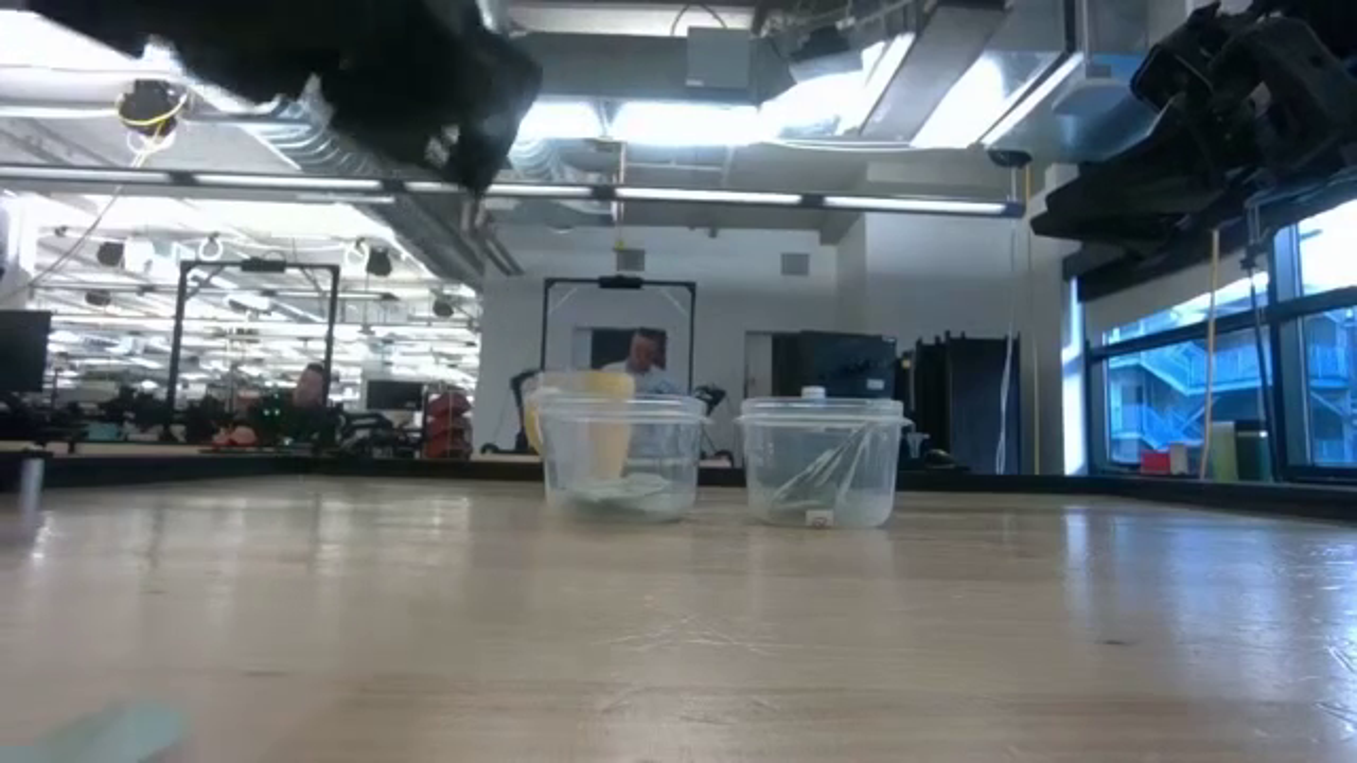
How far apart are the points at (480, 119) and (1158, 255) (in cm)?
42.4
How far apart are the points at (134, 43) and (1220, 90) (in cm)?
51.2
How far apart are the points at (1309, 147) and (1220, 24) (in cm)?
10.0
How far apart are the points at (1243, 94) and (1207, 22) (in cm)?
4.3
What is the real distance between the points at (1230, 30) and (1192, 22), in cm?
2.5
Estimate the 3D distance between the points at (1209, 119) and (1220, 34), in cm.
5.6
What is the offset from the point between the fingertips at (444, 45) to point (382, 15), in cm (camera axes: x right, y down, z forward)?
-0.8, 0.1, -1.3
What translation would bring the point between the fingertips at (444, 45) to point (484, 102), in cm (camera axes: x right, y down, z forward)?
0.5, 0.7, 1.3
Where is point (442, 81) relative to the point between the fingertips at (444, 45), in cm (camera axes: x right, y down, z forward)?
-0.8, -0.1, 2.1
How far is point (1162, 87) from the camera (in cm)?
41.3
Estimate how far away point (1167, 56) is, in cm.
39.5
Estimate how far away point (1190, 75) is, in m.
0.389
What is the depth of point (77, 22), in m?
0.253
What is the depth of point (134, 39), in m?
0.267
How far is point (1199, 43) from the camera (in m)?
0.380
